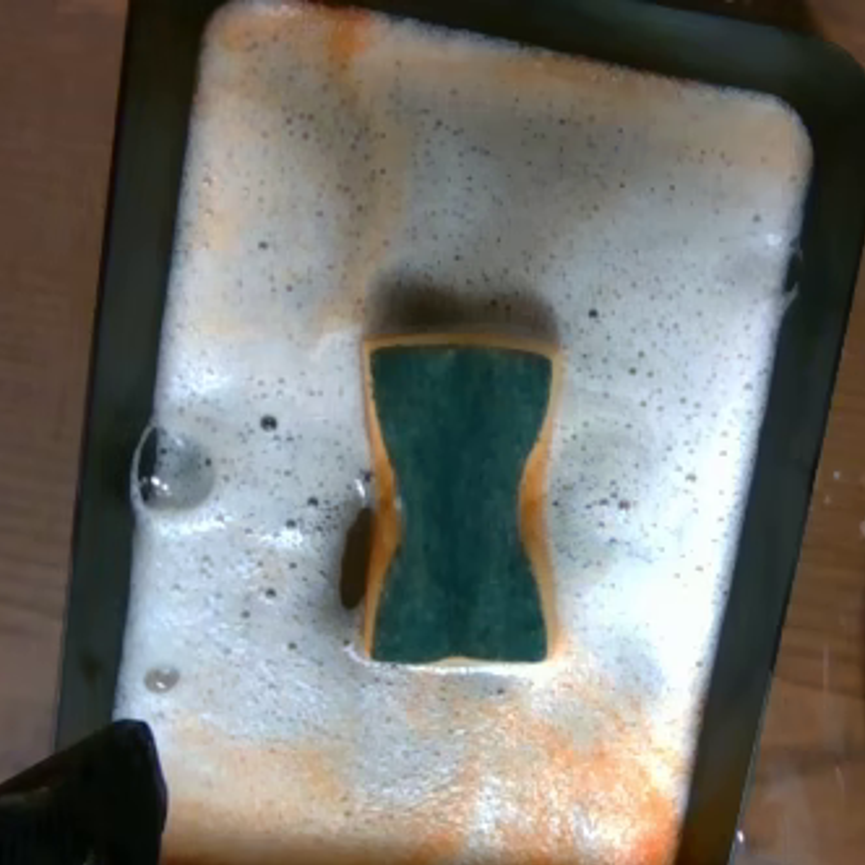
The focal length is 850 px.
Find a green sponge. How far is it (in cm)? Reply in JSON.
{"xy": [457, 496], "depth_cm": 22.6}
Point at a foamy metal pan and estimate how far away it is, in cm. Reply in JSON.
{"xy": [102, 392], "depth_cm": 23.6}
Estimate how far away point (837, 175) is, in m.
0.251
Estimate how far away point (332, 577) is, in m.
0.250
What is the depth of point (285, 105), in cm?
23.1
